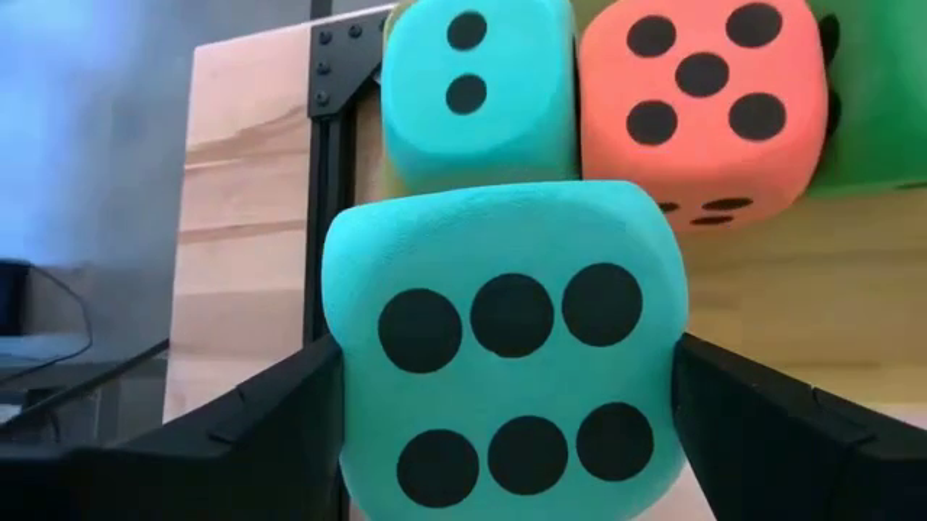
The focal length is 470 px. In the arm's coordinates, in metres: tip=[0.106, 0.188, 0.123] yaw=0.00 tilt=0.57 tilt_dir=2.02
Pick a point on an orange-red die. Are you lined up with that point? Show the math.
Orange-red die: pixel (703, 80)
Where the gripper would land: (511, 346)
Gap right in the picture: about 0.058 m
Gap up in the picture: about 0.088 m
Picture right, in the arm's axes = (cos(yaw), sin(yaw)) = (cos(0.00), sin(0.00)) = (1.000, 0.000)
Picture up, in the arm's axes = (-sin(yaw), cos(yaw)) = (0.000, 1.000)
Move = gap right * picture right + gap up * picture up = 0.058 * (1.000, 0.000) + 0.088 * (0.000, 1.000) = (0.058, 0.088) m
New position = tip + move = (0.106, 0.188) + (0.058, 0.088) = (0.164, 0.276) m
Length of the move = sqrt(0.058^2 + 0.088^2) = 0.105 m
Lined up (within 0.02 m)? 0.105 >= 0.02, so no
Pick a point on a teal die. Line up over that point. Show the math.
Teal die: pixel (478, 106)
Where the gripper would land: (511, 346)
Gap right in the picture: about -0.021 m
Gap up in the picture: about 0.090 m
Picture right, in the arm's axes = (cos(yaw), sin(yaw)) = (cos(0.00), sin(0.00)) = (1.000, 0.000)
Picture up, in the arm's axes = (-sin(yaw), cos(yaw)) = (0.000, 1.000)
Move = gap right * picture right + gap up * picture up = -0.021 * (1.000, 0.000) + 0.090 * (0.000, 1.000) = (-0.021, 0.090) m
New position = tip + move = (0.106, 0.188) + (-0.021, 0.090) = (0.085, 0.278) m
Length of the move = sqrt((-0.021)^2 + 0.090^2) = 0.092 m
Lined up before the move (within 0.02 m)? 0.092 >= 0.02, so no
